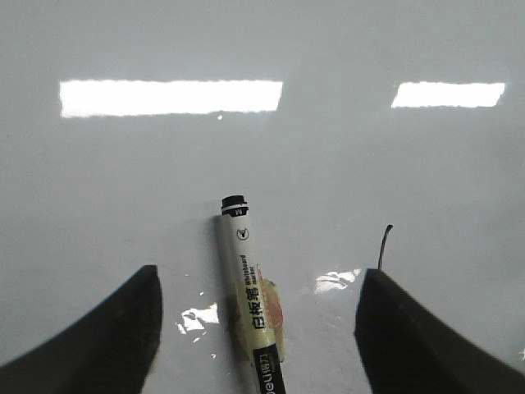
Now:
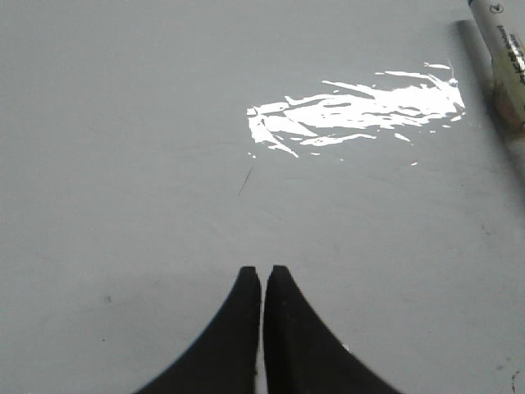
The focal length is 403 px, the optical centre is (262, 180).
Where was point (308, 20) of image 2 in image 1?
[37, 213]
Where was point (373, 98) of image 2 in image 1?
hidden
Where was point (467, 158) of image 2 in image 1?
[202, 386]
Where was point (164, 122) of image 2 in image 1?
out of view
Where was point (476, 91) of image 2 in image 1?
[221, 303]
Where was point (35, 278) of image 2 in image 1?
out of view
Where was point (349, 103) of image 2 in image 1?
hidden
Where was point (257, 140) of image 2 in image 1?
out of view
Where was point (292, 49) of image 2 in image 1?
[9, 256]
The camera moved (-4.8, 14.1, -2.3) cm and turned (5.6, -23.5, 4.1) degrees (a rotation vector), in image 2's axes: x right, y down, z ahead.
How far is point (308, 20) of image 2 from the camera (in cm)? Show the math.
In image 1: (37, 213)
Lens distortion: small
With the camera's turn undone = (37, 213) rotated by (-5.6, 23.5, -4.1) degrees = (224, 256)
Parallax in y = 256 − 20 = 236 px
Pixels from centre = 256 − 180 = 76 px
Depth = (focal length × move down − pixels from centre × move ahead) ÷ parallax = (403 × 14.1 − 76 × (-2.3)) ÷ 236 = (5682.3 − (-174.8)) ÷ 236 = 5857.1 ÷ 236 = 24.8 cm
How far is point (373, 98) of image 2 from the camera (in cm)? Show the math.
In image 1: hidden, so can't triangulate
Depth by eye ≈ 23.3 cm
